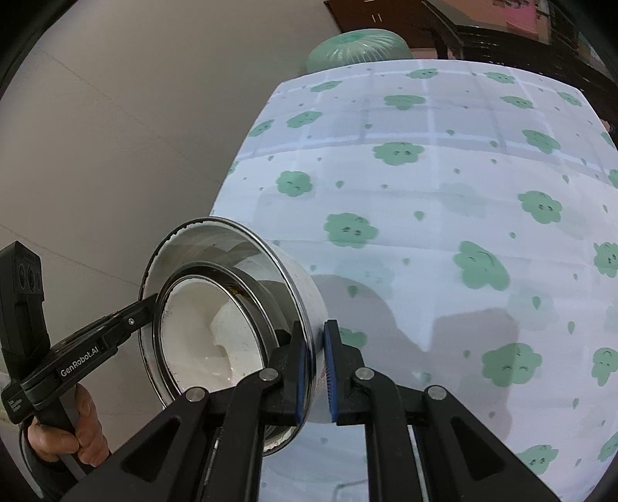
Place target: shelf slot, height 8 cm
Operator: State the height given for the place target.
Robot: 8 cm
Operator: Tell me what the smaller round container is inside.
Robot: A larger white bowl
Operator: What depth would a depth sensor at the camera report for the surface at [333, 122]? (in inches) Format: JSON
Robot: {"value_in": 13.4}
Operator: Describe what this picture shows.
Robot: A gripper holds nested white bowls with dark rims over a white cloth patterned with green clouds, while a hand grips another device labelled GenRobot.AI at the left.
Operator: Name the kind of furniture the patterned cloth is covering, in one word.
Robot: Table
